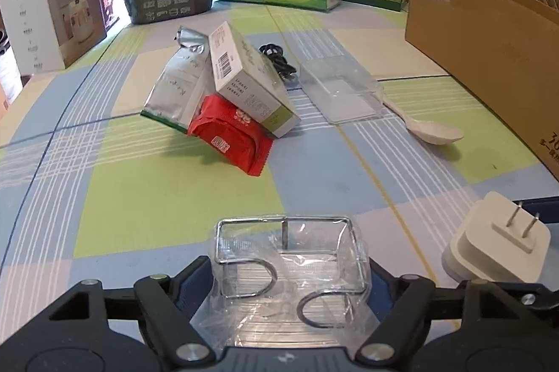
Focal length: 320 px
grip width for the red snack packet at pixel (220, 123) (m) = 0.034
the red snack packet at pixel (220, 123) camera distance (m) = 0.216
physical length of the red snack packet at pixel (220, 123) (m) = 0.062
the plug adapter at pixel (499, 241) vs the cardboard box at pixel (478, 32) farther = cardboard box
